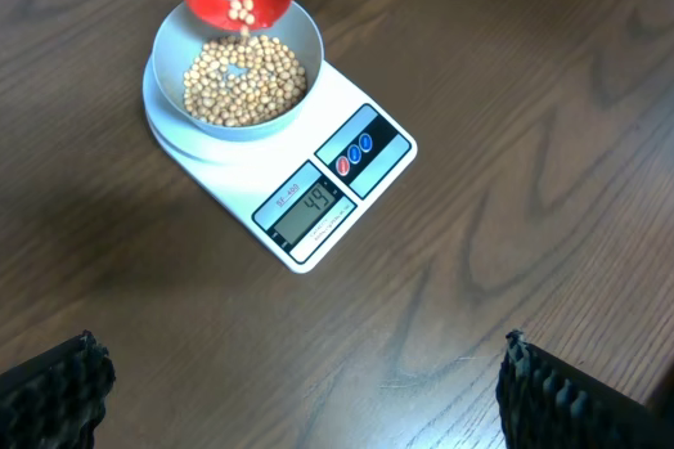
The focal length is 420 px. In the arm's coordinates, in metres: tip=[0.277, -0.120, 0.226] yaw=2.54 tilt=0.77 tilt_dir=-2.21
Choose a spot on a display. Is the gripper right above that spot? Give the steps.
Display: pixel (318, 200)
Spot straight below the gripper: (293, 356)
Gap right in the image ≈ 0.017 m
Gap up in the image ≈ 0.121 m
Image right, in the arm's axes = (cos(yaw), sin(yaw)) = (cos(2.54), sin(2.54)) = (-0.824, 0.566)
Image up, in the arm's axes = (-sin(yaw), cos(yaw)) = (-0.566, -0.824)
Move = gap right × image right + gap up × image up = 0.017 × (-0.824, 0.566) + 0.121 × (-0.566, -0.824) = (-0.082, -0.090) m
Target = tip + move = (0.277, -0.120) + (-0.082, -0.090) = (0.195, -0.210) m
Length of the move = √((-0.082)² + (-0.090)²) = 0.122 m
Lined up (within 0.02 m)? 0.122 ≥ 0.02, so no
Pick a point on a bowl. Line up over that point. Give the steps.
Bowl: pixel (183, 35)
Spot straight below the gripper: (293, 356)
Gap right in the image ≈ -0.090 m
Gap up in the image ≈ 0.232 m
Image right, in the arm's axes = (cos(yaw), sin(yaw)) = (cos(2.54), sin(2.54)) = (-0.824, 0.566)
Image up, in the arm's axes = (-sin(yaw), cos(yaw)) = (-0.566, -0.824)
Move = gap right × image right + gap up × image up = -0.090 × (-0.824, 0.566) + 0.232 × (-0.566, -0.824) = (-0.057, -0.242) m
Target = tip + move = (0.277, -0.120) + (-0.057, -0.242) = (0.220, -0.362) m
Length of the move = √((-0.057)² + (-0.242)²) = 0.249 m
Already lined up (within 0.02 m)? 0.249 ≥ 0.02, so no
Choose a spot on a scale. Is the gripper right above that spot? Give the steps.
Scale: pixel (297, 180)
Spot straight below the gripper: (293, 356)
Gap right in the image ≈ 0.001 m
Gap up in the image ≈ 0.135 m
Image right, in the arm's axes = (cos(yaw), sin(yaw)) = (cos(2.54), sin(2.54)) = (-0.824, 0.566)
Image up, in the arm's axes = (-sin(yaw), cos(yaw)) = (-0.566, -0.824)
Move = gap right × image right + gap up × image up = 0.001 × (-0.824, 0.566) + 0.135 × (-0.566, -0.824) = (-0.077, -0.111) m
Target = tip + move = (0.277, -0.120) + (-0.077, -0.111) = (0.200, -0.231) m
Length of the move = √((-0.077)² + (-0.111)²) = 0.135 m
Lined up (within 0.02 m)? 0.135 ≥ 0.02, so no
